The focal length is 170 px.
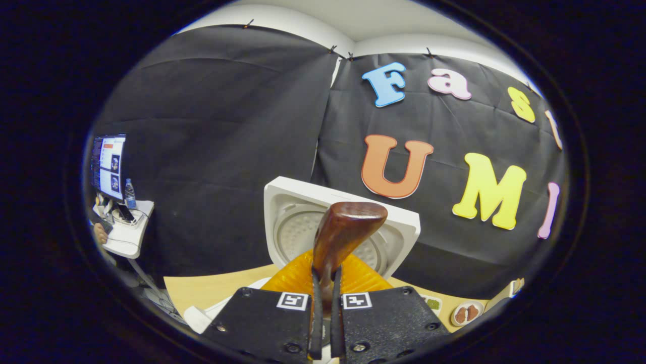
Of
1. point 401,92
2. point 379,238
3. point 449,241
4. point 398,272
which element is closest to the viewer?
point 379,238

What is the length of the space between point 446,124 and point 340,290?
0.798 metres

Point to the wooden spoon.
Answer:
(343,232)

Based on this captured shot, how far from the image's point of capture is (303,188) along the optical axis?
7.50 inches

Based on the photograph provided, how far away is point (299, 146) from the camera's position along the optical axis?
2.646 ft

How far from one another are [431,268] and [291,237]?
2.096ft

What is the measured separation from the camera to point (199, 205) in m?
0.668

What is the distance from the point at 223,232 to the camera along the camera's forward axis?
0.769 meters

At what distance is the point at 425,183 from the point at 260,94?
973 millimetres

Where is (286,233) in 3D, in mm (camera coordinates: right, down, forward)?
(-52, 75, 208)

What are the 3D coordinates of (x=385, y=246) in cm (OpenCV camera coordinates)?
(7.3, 8.3, 17.3)

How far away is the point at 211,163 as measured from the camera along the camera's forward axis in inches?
26.70

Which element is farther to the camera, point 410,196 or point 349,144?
point 349,144

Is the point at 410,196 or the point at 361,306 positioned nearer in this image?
the point at 361,306

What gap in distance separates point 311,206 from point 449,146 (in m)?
0.678

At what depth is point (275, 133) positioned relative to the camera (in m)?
0.833

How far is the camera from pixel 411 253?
1.817 ft

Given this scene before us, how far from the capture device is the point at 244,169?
78.3 centimetres
